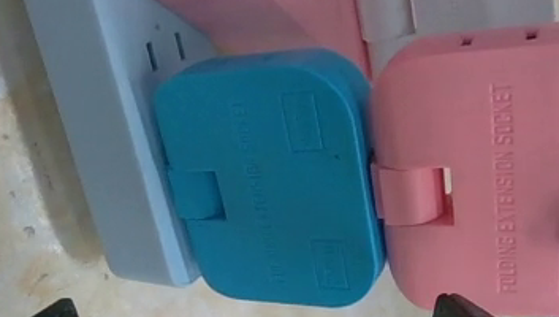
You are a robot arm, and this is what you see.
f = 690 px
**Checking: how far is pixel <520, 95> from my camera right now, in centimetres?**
14.3 centimetres

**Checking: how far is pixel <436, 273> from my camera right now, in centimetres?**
16.1 centimetres

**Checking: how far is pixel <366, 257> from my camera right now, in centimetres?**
16.8 centimetres

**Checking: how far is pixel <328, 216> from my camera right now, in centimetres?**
16.7 centimetres

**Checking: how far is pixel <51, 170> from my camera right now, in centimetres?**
20.3 centimetres

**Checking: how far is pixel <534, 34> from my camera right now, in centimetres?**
14.6 centimetres

